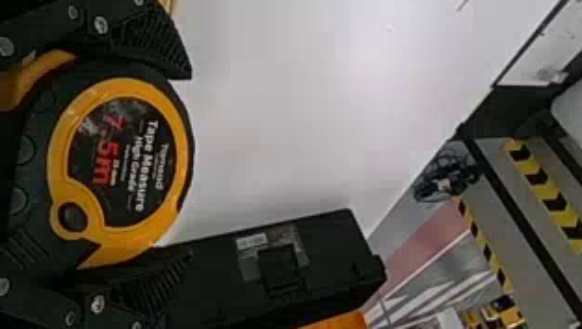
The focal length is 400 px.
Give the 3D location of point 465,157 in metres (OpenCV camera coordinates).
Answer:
(1.115, -0.048, 2.479)

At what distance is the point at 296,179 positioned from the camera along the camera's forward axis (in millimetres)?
616

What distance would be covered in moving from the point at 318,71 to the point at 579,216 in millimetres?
2463

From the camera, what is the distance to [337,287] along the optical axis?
25.30 inches

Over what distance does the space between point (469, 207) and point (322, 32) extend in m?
2.783

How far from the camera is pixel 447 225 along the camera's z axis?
11.915 feet

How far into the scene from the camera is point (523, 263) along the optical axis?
2470 millimetres

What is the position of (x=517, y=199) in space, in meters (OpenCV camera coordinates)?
(1.439, 0.225, 2.433)

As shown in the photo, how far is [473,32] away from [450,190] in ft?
8.140

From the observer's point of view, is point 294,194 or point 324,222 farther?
point 324,222

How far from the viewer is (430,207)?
3074 millimetres

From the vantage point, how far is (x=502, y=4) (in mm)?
428

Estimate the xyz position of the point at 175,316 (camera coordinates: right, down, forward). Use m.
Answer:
(-0.165, 0.221, 0.600)

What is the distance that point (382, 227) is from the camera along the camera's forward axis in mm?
3142

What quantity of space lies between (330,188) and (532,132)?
225.9 centimetres

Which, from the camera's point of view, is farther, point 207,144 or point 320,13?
point 207,144

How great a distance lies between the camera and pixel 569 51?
188.4cm

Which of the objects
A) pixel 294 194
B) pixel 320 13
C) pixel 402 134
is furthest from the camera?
pixel 294 194

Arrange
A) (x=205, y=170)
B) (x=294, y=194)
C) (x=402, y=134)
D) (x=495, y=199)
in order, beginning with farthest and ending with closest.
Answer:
(x=495, y=199)
(x=294, y=194)
(x=402, y=134)
(x=205, y=170)

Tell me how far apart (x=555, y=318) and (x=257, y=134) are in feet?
8.589

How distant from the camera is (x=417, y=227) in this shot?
340.7 cm

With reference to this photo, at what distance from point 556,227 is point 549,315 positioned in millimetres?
557

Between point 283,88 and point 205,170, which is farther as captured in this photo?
point 205,170
